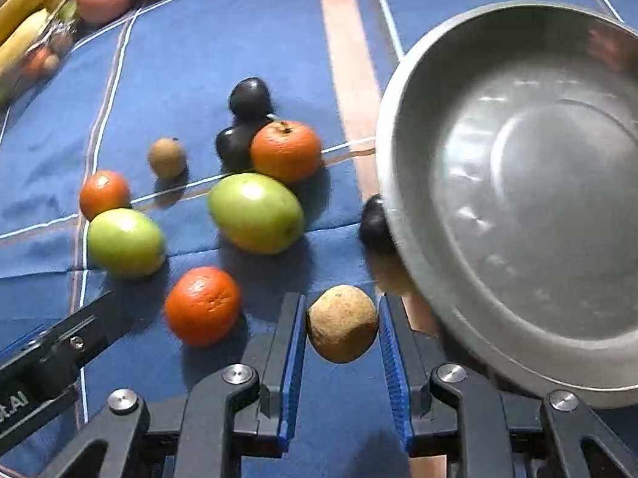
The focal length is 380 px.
Pushing the metal bowl at (566,204) to the small brown round fruit at (341,323) moves it, in depth from the camera, closer
Going from the blue cloth at (28,271) to the metal bowl at (566,204) in camera left/right, up/down and forward/back terms: 37 cm right, 5 cm up and 4 cm back.
If the small brown round fruit at (341,323) were picked up and set down at the blue cloth at (28,271), it would have traveled across the image to the left.
